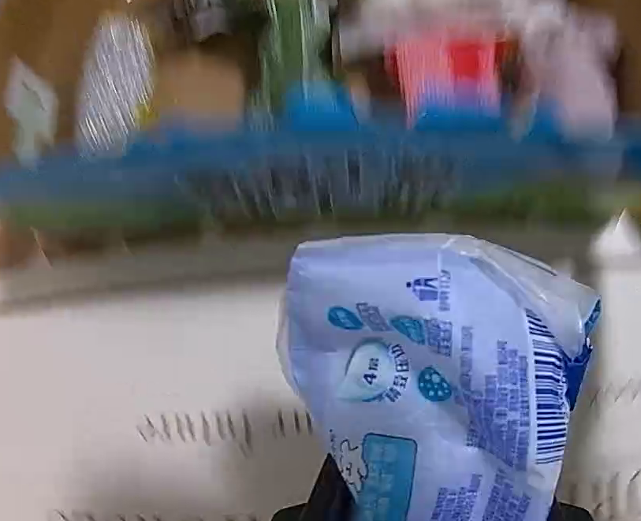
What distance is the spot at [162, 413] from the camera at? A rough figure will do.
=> 27 cm.
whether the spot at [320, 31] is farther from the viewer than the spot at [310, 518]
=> Yes.
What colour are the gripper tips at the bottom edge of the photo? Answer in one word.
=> Black
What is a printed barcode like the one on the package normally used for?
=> It is scanned to identify a product, for example at a shop checkout.
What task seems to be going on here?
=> The gripper seems to be holding a plastic package and moving it over a white slotted surface.
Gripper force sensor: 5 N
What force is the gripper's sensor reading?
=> 5 N
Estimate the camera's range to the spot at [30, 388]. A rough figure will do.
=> 28 cm.
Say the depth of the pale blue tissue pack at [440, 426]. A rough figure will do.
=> 8 cm.
